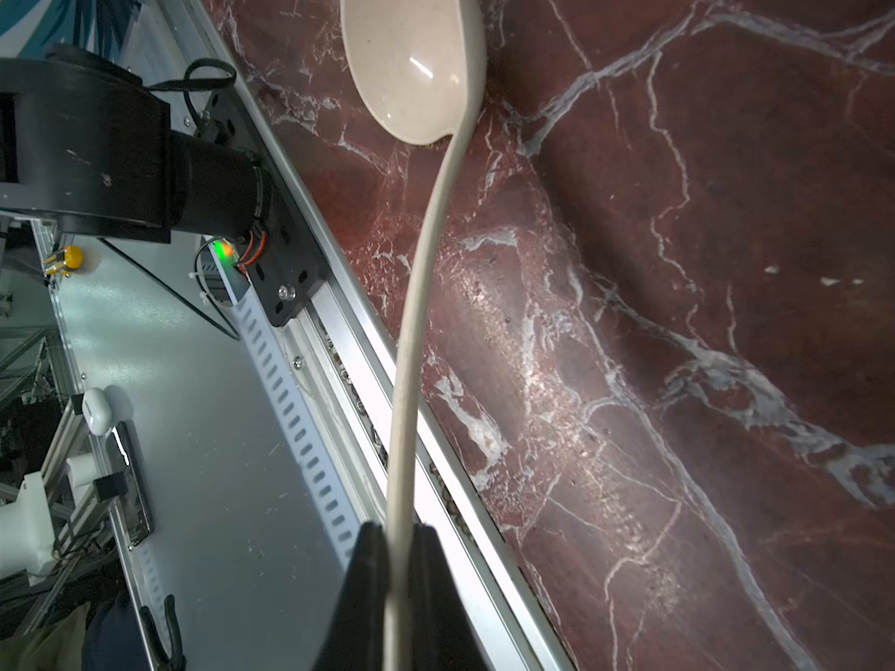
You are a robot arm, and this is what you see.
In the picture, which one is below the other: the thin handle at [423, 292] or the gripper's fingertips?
The gripper's fingertips.

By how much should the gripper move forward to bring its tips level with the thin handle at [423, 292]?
About 0.043 metres.

